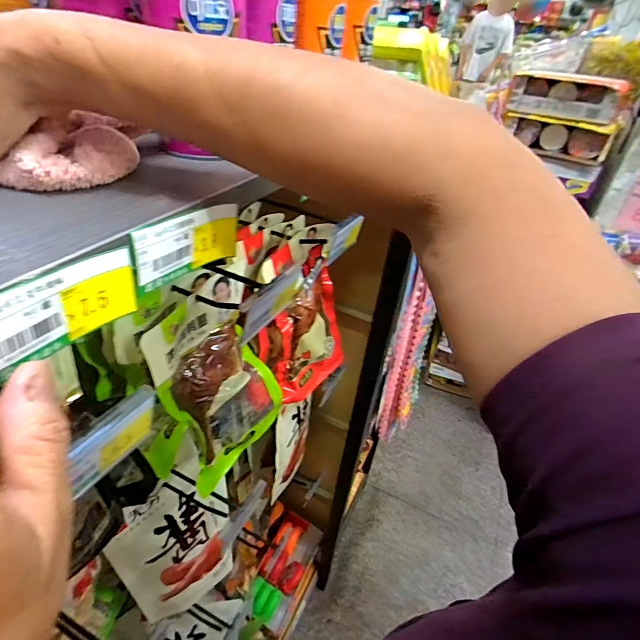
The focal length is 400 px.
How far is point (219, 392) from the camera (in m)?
0.425
